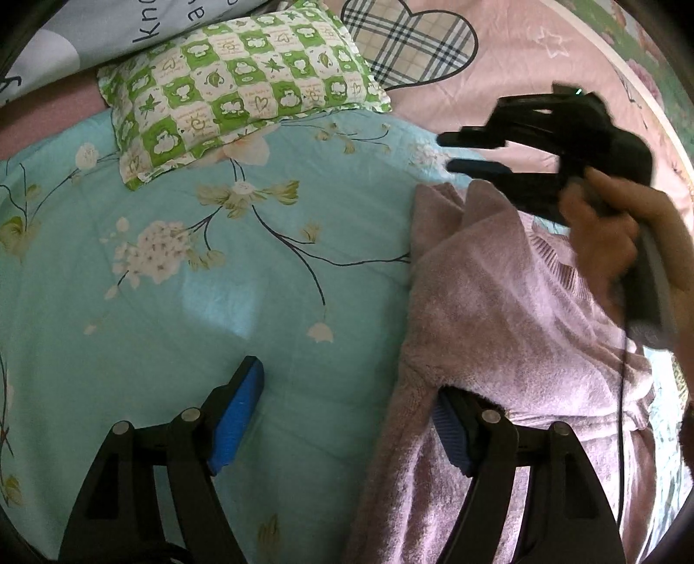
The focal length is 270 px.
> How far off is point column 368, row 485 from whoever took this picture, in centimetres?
8.6
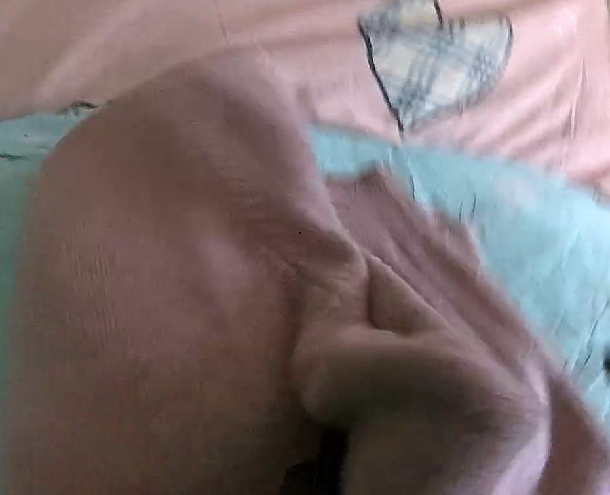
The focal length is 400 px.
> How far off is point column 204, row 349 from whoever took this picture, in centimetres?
12.9
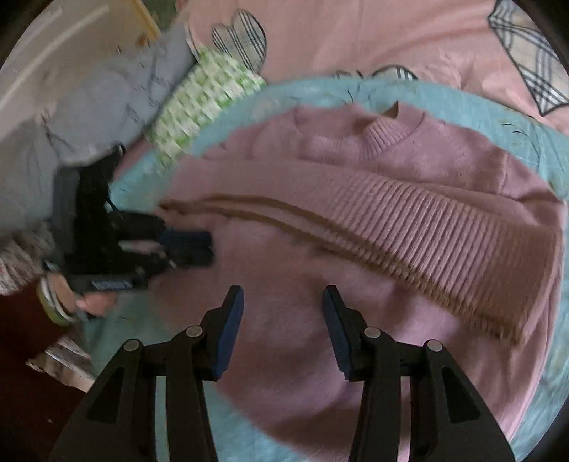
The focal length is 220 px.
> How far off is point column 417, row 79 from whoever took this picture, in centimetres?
20.5
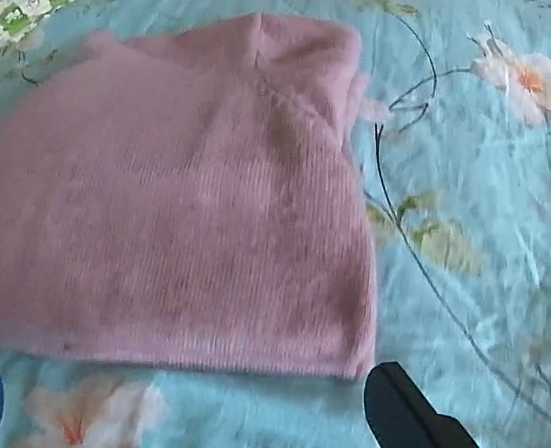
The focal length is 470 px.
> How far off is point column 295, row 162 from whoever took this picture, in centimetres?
19.3
